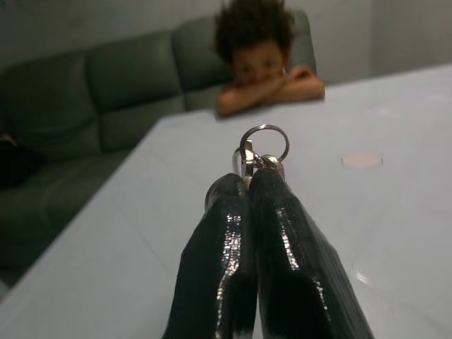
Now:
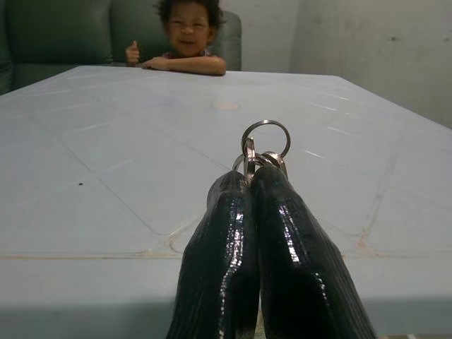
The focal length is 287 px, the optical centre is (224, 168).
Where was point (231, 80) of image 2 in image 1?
[336, 104]
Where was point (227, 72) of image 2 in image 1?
[325, 92]
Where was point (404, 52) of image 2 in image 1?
out of view
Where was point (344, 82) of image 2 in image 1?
out of view
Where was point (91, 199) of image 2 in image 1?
out of view
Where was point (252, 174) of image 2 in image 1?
on the gripper
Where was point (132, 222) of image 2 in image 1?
out of view
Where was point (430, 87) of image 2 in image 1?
out of view
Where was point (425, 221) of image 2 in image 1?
out of view
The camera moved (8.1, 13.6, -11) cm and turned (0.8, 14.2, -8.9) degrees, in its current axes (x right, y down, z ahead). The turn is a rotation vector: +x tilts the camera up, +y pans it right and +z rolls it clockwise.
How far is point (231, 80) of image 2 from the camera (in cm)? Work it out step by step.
Match in image 1: (336, 104)
Lens distortion: small
Corrected for the turn = (336, 104) rotated by (-0.8, -14.2, 8.9) degrees = (267, 124)
Shift in y = 124 - 80 = 44 px
Pixels from centre = 124 - 168 = -44 px
Depth = (focal length * move down - pixels from centre * move ahead) / shift = (287 * 13.6 - (-44) * (-11)) / 44 = (3903.2 - 484) / 44 = 3419.2 / 44 = 77.7 cm
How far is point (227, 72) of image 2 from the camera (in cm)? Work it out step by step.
Match in image 1: (325, 92)
Lens distortion: small
Corrected for the turn = (325, 92) rotated by (-0.8, -14.2, 8.9) degrees = (260, 111)
Shift in y = 111 - 72 = 39 px
Pixels from centre = 111 - 168 = -57 px
Depth = (focal length * move down - pixels from centre * move ahead) / shift = (287 * 13.6 - (-57) * (-11)) / 39 = (3903.2 - 627) / 39 = 3276.2 / 39 = 84.0 cm
